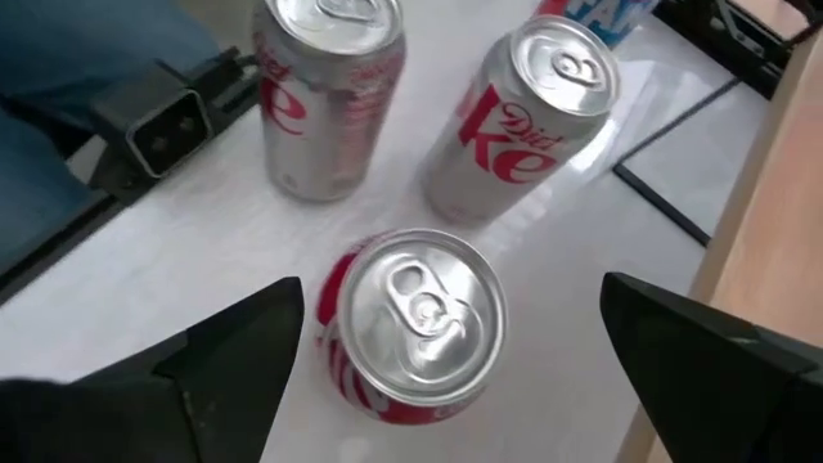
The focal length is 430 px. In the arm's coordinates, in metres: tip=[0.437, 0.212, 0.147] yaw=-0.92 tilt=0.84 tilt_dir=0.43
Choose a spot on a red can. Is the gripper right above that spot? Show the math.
Red can: at (410, 320)
Where the gripper would land: (427, 327)
Gap right in the picture ≈ -0.005 m
Gap up in the picture ≈ 0.001 m
Picture right, in the arm's axes = (cos(yaw), sin(yaw)) = (cos(-0.92), sin(-0.92)) = (0.606, -0.796)
Picture up, in the arm's axes = (-sin(yaw), cos(yaw)) = (0.796, 0.606)
Move = gap right · picture right + gap up · picture up = -0.005 · (0.606, -0.796) + 0.001 · (0.796, 0.606) = (-0.002, 0.005) m
Target = tip + move = (0.437, 0.212) + (-0.002, 0.005) = (0.435, 0.217) m
Length of the move = √((-0.002)² + 0.005²) = 0.005 m
Lined up (within 0.02 m)? 0.005 < 0.02, so yes
